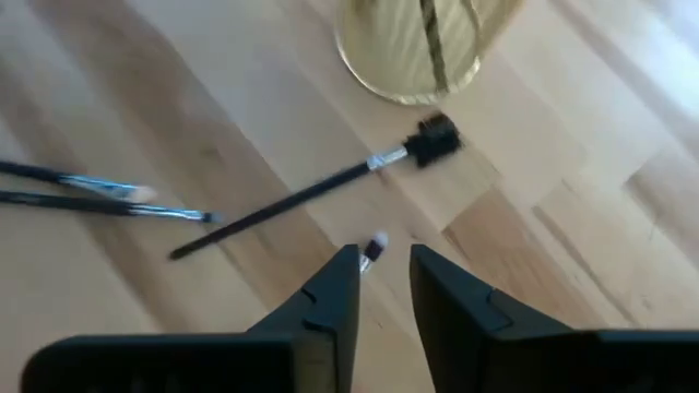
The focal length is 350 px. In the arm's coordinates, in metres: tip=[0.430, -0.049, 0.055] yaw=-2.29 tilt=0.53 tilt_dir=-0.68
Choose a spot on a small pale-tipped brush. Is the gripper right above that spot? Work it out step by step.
Small pale-tipped brush: pixel (372, 248)
Going straight down, the gripper lands at: (382, 257)
Error right in the image ≈ -0.005 m
Error up in the image ≈ 0.004 m
Image right, in the arm's axes = (cos(yaw), sin(yaw)) = (cos(-2.29), sin(-2.29)) = (-0.659, -0.752)
Image up, in the arm's axes = (-sin(yaw), cos(yaw)) = (0.752, -0.659)
Move = error right · image right + error up · image up = -0.005 · (-0.659, -0.752) + 0.004 · (0.752, -0.659) = (0.006, 0.001) m
New position = tip + move = (0.430, -0.049) + (0.006, 0.001) = (0.436, -0.048) m
Length of the move = √(0.006² + 0.001²) = 0.006 m
Lined up (within 0.02 m)? 0.006 < 0.02, so yes
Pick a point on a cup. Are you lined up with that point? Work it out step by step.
Cup: pixel (421, 49)
Going straight down, the gripper lands at: (382, 257)
Error right in the image ≈ 0.019 m
Error up in the image ≈ 0.103 m
Image right, in the arm's axes = (cos(yaw), sin(yaw)) = (cos(-2.29), sin(-2.29)) = (-0.659, -0.752)
Image up, in the arm's axes = (-sin(yaw), cos(yaw)) = (0.752, -0.659)
Move = error right · image right + error up · image up = 0.019 · (-0.659, -0.752) + 0.103 · (0.752, -0.659) = (0.065, -0.082) m
New position = tip + move = (0.430, -0.049) + (0.065, -0.082) = (0.495, -0.131) m
Length of the move = √(0.065² + (-0.082)²) = 0.105 m
Lined up (within 0.02 m)? 0.105 ≥ 0.02, so no
